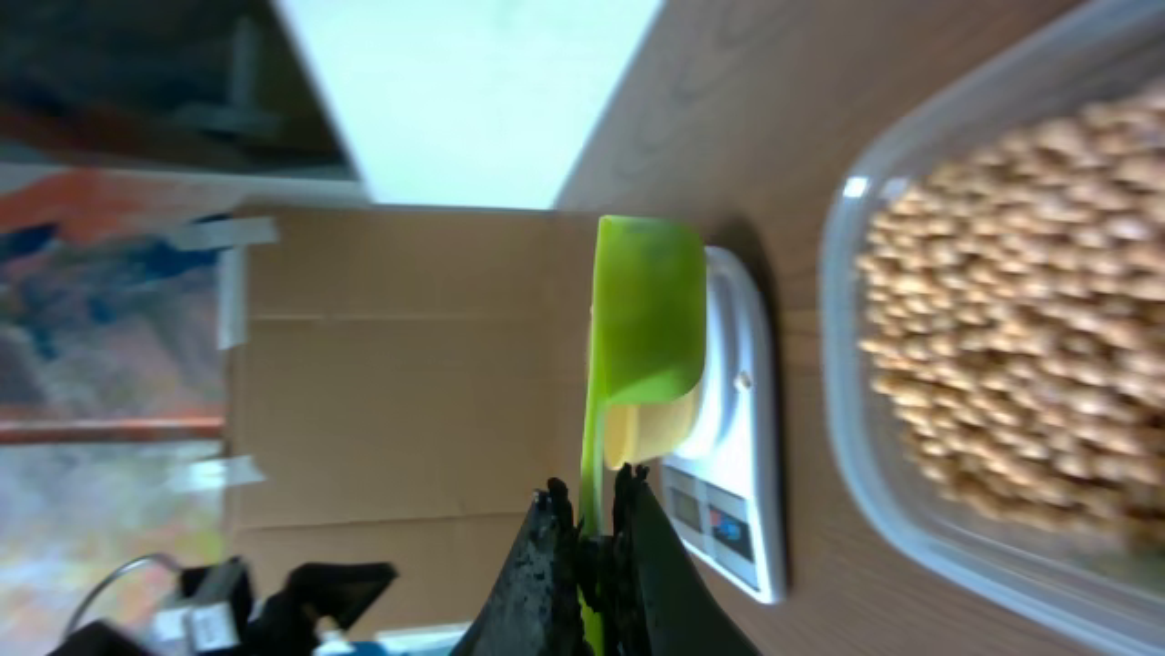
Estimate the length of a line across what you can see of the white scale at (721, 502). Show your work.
Real size ~ 21.4 cm
Edge pixels: (707, 248), (726, 578)
Size in the image = sqrt((726 - 707)**2 + (578 - 248)**2) = 331 px
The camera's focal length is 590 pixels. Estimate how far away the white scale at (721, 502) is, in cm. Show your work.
Distance = focal length * real size / size in the image = 590 * 21.4 / 331 = 38.1 cm
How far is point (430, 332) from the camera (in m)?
1.154
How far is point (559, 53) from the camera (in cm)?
64.1
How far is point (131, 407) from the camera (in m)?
1.053
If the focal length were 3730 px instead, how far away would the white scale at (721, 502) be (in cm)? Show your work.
Distance = focal length * real size / size in the image = 3730 * 21.4 / 331 = 241.2 cm
